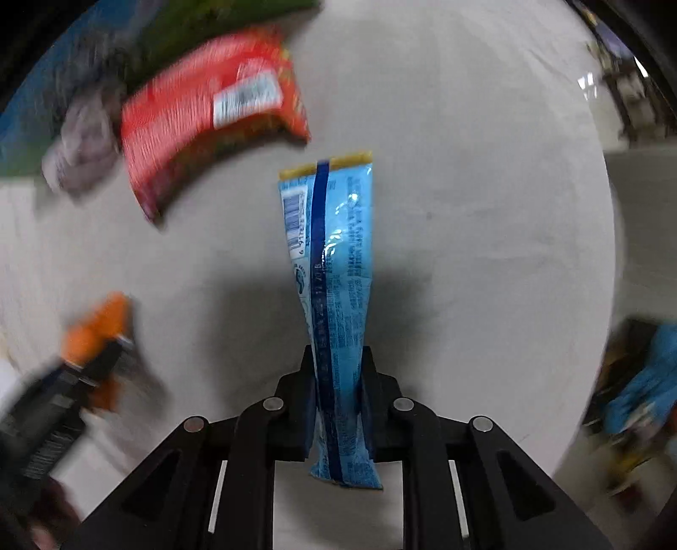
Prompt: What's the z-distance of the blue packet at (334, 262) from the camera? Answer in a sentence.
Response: The distance between the lens and the blue packet at (334, 262) is 8.2 cm.

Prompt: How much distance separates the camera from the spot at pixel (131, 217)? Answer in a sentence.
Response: Relative to the camera, the spot at pixel (131, 217) sits at a depth of 10.8 cm.

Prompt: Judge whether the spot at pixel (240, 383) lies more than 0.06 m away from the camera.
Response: yes

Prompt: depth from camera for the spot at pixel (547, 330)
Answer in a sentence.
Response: The range from the camera to the spot at pixel (547, 330) is 9.6 cm.

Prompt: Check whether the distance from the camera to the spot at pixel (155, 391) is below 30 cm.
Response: yes

